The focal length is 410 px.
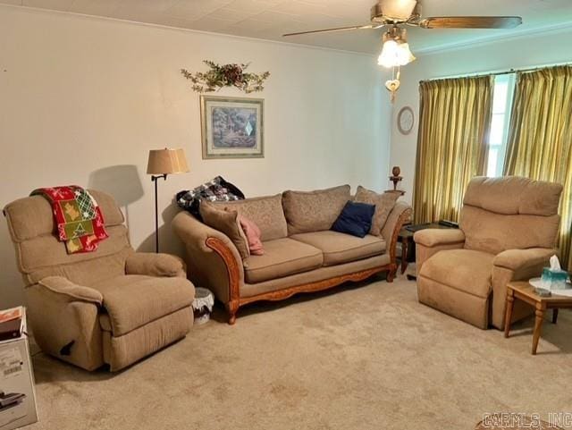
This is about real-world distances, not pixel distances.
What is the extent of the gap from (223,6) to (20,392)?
2804mm

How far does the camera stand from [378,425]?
213cm

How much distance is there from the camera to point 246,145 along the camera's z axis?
438cm

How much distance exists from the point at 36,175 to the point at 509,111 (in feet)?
14.7

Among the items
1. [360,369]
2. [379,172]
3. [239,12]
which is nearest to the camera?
[360,369]

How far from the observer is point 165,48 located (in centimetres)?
378

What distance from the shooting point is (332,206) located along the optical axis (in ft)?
14.6

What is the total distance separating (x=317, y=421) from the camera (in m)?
2.16

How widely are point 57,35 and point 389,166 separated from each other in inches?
160

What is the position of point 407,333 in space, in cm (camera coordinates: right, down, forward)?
(93, 90, 313)

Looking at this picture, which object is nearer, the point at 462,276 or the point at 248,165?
the point at 462,276

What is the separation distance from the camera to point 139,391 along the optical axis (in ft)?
7.95

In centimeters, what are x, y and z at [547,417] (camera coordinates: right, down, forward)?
(139, 108, 219)

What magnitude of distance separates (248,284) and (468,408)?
69.8 inches

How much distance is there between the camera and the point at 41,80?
329cm

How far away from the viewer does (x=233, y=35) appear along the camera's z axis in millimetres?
4066

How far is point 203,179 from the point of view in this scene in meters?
4.18

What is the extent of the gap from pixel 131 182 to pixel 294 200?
1587mm

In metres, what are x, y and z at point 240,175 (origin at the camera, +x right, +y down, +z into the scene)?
(-0.48, -0.42, 4.41)

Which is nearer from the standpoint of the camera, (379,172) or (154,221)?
(154,221)

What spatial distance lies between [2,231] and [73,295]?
1.31m

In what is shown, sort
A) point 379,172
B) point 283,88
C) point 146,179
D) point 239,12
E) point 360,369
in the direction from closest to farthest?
point 360,369 → point 239,12 → point 146,179 → point 283,88 → point 379,172
